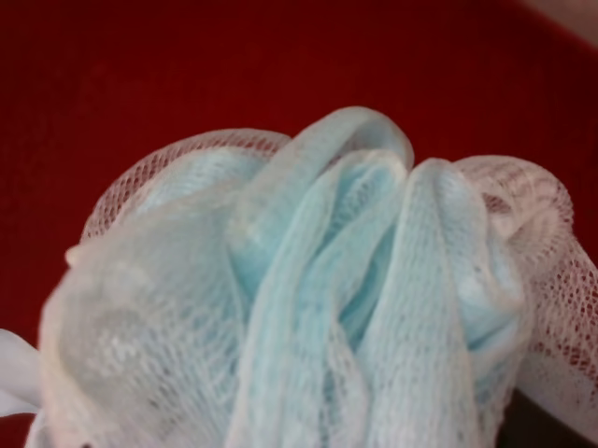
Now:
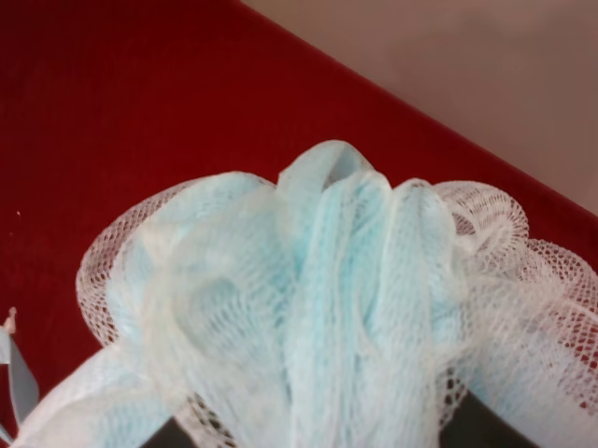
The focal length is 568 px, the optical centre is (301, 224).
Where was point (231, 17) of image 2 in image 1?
out of view
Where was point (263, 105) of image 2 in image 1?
[467, 125]
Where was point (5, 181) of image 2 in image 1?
[53, 243]
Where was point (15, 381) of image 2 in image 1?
out of view
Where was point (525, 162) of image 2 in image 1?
out of view
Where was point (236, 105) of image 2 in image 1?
[422, 125]
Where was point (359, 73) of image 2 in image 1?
out of view
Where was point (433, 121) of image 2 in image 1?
out of view
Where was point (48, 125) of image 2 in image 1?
[120, 155]
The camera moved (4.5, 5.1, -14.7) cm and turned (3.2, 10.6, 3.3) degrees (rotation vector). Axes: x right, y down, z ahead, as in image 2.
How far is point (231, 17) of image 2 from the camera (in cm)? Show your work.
Match in image 1: out of view, so can't triangulate
Estimated depth ≈ 37.4 cm
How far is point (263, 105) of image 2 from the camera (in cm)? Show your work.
Match in image 1: (467, 125)
Lens distortion: small
With the camera's turn undone = (467, 125) rotated by (-3.2, -10.6, -3.3) degrees = (352, 154)
Shift in x = 352 - 263 = 89 px
Pixels from centre = 352 - 301 = 51 px
Depth = (focal length * move right - pixels from centre * move ahead) / shift = (568 * 4.5 - 51 * (-14.7)) / 89 = (2556 - (-749.7)) / 89 = 3305.7 / 89 = 37.1 cm
